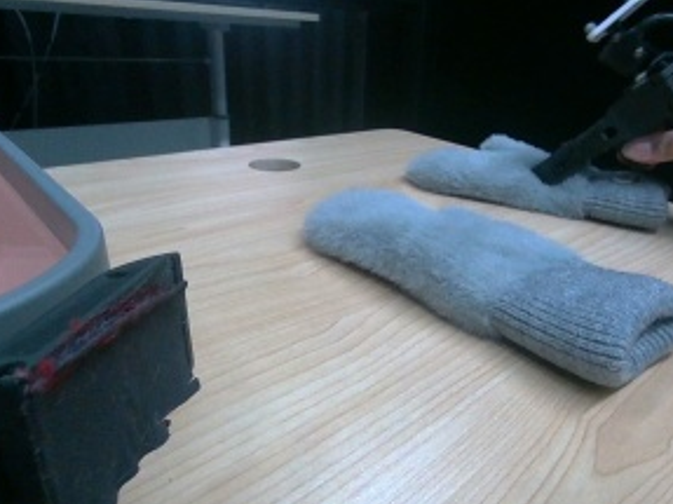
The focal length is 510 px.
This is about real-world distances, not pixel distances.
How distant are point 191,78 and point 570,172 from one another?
191.1cm

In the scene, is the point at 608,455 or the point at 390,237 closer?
the point at 608,455

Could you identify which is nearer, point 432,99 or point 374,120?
point 432,99

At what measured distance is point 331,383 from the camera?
208mm

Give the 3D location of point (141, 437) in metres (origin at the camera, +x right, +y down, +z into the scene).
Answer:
(-0.028, 0.027, 0.076)

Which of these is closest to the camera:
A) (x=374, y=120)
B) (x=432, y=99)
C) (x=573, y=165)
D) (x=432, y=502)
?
(x=432, y=502)

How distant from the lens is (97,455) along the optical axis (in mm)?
65

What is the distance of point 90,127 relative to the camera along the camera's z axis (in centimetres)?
165.6

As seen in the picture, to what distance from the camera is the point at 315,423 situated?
7.33 inches

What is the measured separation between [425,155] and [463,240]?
0.699 ft

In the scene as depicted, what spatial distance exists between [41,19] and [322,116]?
3.765 ft

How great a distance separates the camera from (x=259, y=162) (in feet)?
1.71

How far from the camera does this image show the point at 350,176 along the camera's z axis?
1.600 feet

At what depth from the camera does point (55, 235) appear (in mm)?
134

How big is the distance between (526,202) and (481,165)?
5.2 cm

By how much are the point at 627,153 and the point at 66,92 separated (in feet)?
6.22

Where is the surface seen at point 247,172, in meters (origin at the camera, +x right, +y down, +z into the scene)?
(-0.082, -0.074, 0.489)

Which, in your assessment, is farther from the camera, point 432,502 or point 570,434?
point 570,434

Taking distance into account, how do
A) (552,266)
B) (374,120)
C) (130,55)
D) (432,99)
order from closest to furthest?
1. (552,266)
2. (432,99)
3. (374,120)
4. (130,55)

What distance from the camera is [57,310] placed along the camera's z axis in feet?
0.23

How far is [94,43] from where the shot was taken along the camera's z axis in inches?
71.51

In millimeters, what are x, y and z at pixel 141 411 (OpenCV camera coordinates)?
(-28, 23, 76)

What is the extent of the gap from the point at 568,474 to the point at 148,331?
15.0cm
